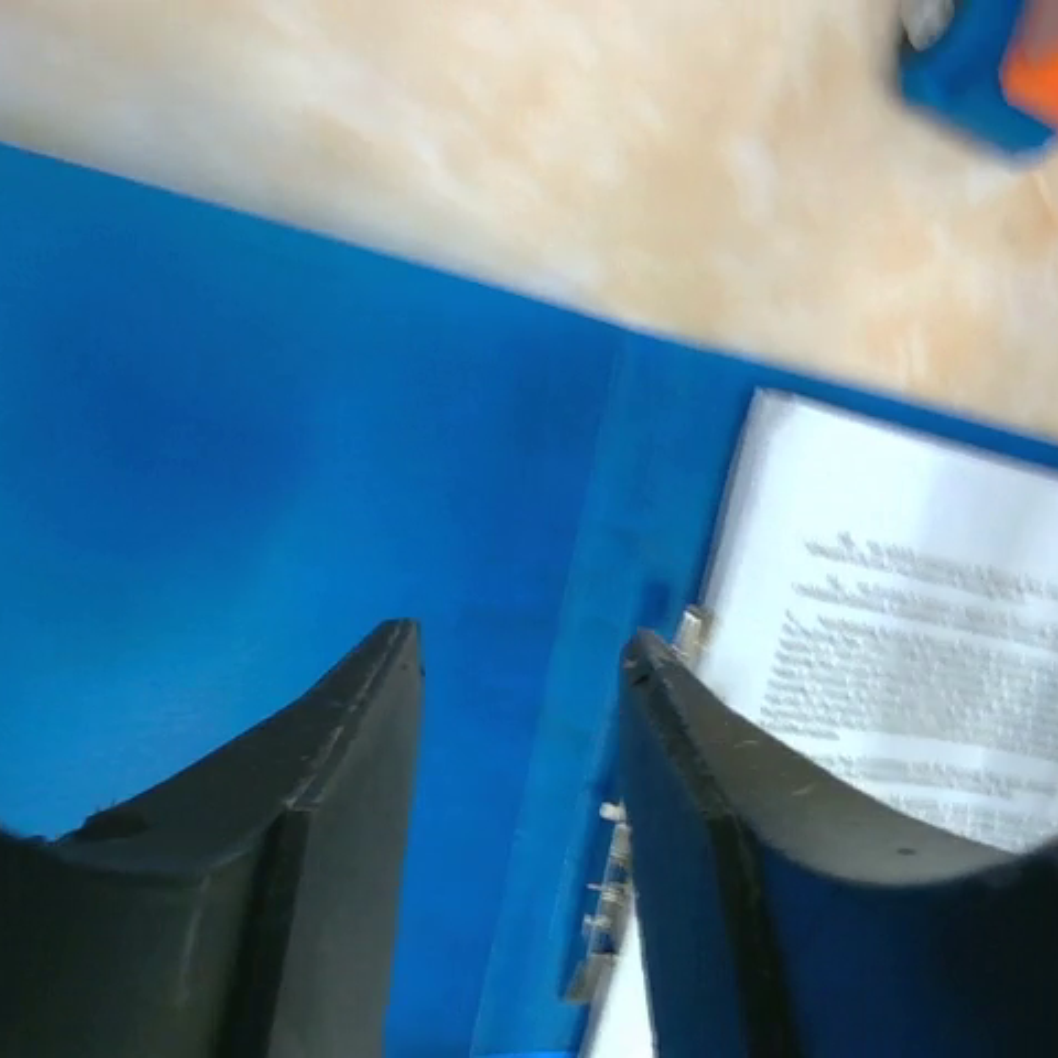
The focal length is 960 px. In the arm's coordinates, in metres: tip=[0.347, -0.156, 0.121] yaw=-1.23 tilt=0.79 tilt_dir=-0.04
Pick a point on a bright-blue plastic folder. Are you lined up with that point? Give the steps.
Bright-blue plastic folder: at (38, 439)
Going straight down, the gripper lands at: (367, 542)
Offset right in the image ≈ -0.078 m
Offset up in the image ≈ 0.030 m
Image right, in the arm's axes = (cos(yaw), sin(yaw)) = (cos(-1.23), sin(-1.23)) = (0.334, -0.942)
Image up, in the arm's axes = (-sin(yaw), cos(yaw)) = (0.942, 0.334)
Move = offset right × image right + offset up × image up = -0.078 × (0.334, -0.942) + 0.030 × (0.942, 0.334) = (0.002, 0.083) m
Target = tip + move = (0.347, -0.156) + (0.002, 0.083) = (0.349, -0.073) m
Length of the move = √(0.002² + 0.083²) = 0.083 m
Lined up (within 0.02 m)? 0.083 ≥ 0.02, so no
